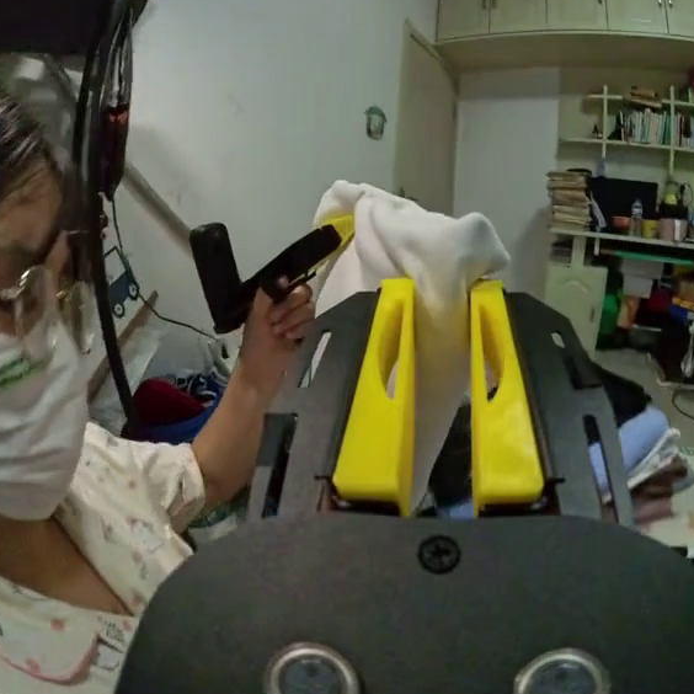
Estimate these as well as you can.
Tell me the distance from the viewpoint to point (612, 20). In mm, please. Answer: around 1617 millimeters
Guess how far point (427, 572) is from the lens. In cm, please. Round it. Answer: around 5 centimeters
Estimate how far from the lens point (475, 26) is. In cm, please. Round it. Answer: around 247 centimeters
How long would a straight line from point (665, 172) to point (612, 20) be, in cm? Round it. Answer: around 178 centimeters
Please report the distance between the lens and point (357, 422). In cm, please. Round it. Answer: around 8 centimeters
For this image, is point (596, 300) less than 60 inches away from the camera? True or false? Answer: false
